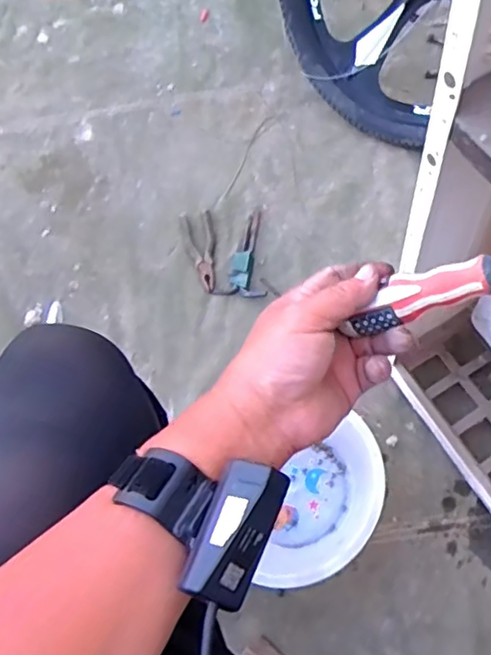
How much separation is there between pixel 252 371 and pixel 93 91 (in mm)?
1103

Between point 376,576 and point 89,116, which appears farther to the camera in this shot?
point 89,116

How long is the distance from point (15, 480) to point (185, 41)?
1069 mm

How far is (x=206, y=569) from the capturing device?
30.1 centimetres

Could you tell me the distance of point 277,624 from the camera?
0.782m

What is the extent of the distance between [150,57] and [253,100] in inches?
9.86

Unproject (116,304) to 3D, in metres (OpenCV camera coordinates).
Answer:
(-0.222, -0.041, 1.070)

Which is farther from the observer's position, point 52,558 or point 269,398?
point 269,398

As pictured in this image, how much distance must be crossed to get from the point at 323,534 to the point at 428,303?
21.89 inches

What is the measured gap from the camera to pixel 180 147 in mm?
1192

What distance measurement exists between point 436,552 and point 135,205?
79.6cm

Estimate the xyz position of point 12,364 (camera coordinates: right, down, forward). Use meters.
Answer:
(-0.180, 0.029, 0.491)

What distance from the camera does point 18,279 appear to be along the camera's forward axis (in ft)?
3.678

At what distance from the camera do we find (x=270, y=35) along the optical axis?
4.035 ft

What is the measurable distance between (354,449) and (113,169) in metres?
0.730

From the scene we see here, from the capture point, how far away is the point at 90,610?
30.8 cm

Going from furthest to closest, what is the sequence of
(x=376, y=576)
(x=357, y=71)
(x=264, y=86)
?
(x=264, y=86) > (x=357, y=71) > (x=376, y=576)

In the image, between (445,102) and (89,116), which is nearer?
(445,102)

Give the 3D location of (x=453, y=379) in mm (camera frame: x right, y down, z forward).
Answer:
(316, 79, 865)

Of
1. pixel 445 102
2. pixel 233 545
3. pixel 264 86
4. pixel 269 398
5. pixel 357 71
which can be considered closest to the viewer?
pixel 233 545

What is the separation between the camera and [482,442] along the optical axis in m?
0.825

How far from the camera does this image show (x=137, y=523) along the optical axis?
330 mm

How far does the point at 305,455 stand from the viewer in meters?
0.874
